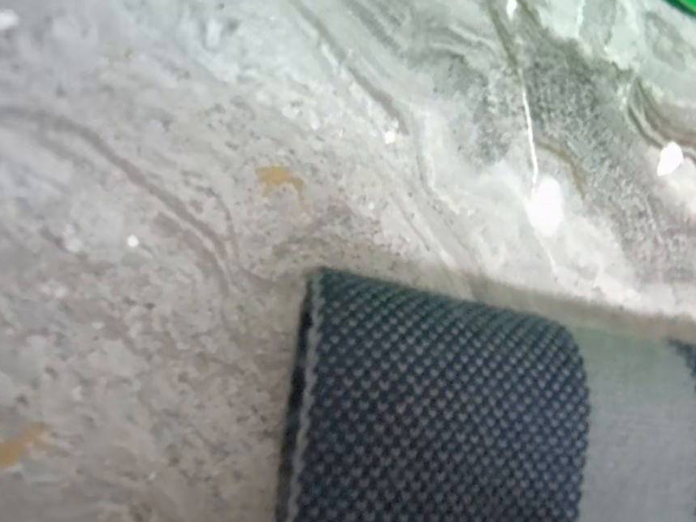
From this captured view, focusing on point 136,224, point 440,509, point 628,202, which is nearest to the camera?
point 440,509

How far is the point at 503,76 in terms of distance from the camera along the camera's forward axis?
0.134m

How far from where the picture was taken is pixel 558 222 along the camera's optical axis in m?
0.129

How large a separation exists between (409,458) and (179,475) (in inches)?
1.59

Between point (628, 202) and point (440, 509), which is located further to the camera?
point (628, 202)

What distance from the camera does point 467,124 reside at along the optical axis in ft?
0.420

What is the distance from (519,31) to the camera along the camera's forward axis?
13.8 centimetres

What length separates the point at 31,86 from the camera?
107 mm

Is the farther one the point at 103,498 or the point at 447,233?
the point at 447,233

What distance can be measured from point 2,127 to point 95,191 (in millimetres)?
16

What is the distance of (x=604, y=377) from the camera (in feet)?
0.317

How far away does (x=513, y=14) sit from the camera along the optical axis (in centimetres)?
13.9

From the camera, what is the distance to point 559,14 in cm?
14.3

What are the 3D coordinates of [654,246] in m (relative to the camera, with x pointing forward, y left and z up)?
(0.135, -0.082, 0.004)

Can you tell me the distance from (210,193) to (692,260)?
0.124m

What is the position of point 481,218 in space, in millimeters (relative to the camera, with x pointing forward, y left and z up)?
(123, -31, 9)

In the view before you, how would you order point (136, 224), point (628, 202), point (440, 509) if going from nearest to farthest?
point (440, 509), point (136, 224), point (628, 202)

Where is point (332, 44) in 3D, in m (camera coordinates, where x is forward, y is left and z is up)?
(0.124, 0.002, 0.043)

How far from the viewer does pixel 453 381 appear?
3.48 inches

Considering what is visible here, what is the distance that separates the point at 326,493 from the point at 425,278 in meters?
0.050

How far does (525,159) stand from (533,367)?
0.185 feet

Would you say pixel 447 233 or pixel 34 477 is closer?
pixel 34 477
